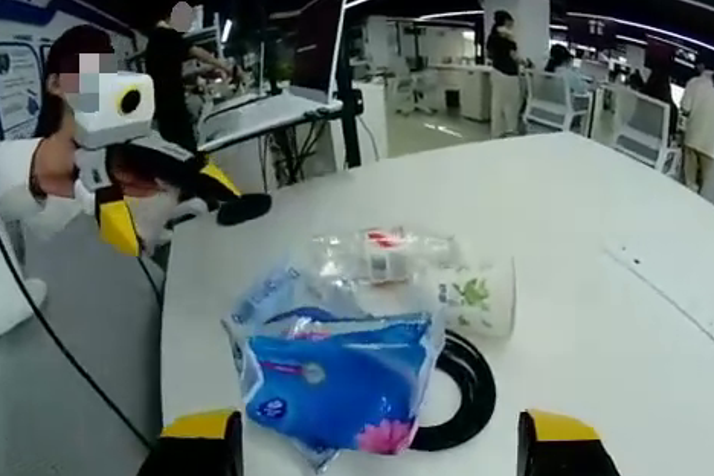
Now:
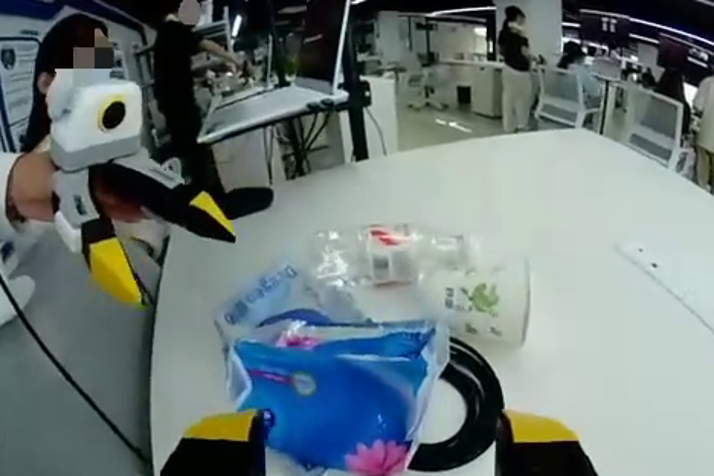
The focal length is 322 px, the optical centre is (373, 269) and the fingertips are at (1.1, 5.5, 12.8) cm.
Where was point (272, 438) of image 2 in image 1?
[284, 424]
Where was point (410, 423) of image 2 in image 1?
[413, 401]
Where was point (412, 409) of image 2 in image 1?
[415, 389]
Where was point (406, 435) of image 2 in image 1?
[409, 413]
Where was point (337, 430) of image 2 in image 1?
[346, 414]
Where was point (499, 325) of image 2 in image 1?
[489, 318]
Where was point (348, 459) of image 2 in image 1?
[358, 438]
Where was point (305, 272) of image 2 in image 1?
[308, 273]
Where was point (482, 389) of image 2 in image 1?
[476, 377]
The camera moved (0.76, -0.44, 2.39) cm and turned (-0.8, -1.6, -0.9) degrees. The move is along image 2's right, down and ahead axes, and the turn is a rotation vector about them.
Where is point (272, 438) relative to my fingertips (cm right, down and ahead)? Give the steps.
In image 1: (284, 424)
Lens distortion: too large to triangulate
Depth: about 18.2 cm
Right of the camera: about -6.6 cm
Down from the camera: about 11.1 cm
Offset = (right, down, depth) - fingertips = (-6.6, 11.1, 18.2) - (1.1, 5.5, 12.8) = (-7.7, 5.6, 5.4) cm
Between the fingers? no
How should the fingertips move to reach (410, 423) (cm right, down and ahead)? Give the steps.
In image 1: (413, 401)
Lens distortion: too large to triangulate
Depth: about 15.4 cm
Right of the camera: about 1.9 cm
Down from the camera: about 8.1 cm
Offset = (right, down, depth) - fingertips = (1.9, 8.1, 15.4) - (1.1, 5.5, 12.8) = (0.8, 2.6, 2.6) cm
Between the fingers? no
